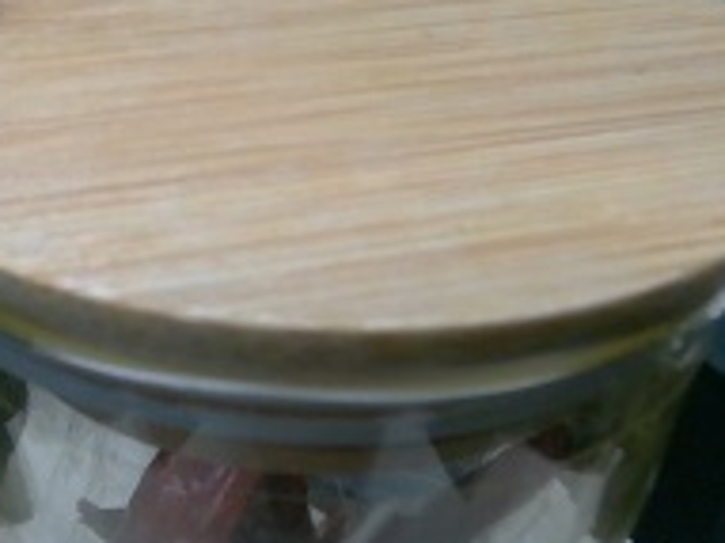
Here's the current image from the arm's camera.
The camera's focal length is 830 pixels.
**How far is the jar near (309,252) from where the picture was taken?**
It's about 4.6 centimeters away.

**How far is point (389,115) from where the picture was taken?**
It's about 5.8 centimeters away.

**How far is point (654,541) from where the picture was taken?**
It's about 8.6 centimeters away.

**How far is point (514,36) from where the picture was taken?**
It's about 6.9 centimeters away.

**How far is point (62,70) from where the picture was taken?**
It's about 5.9 centimeters away.

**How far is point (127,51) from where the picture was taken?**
It's about 6.2 centimeters away.

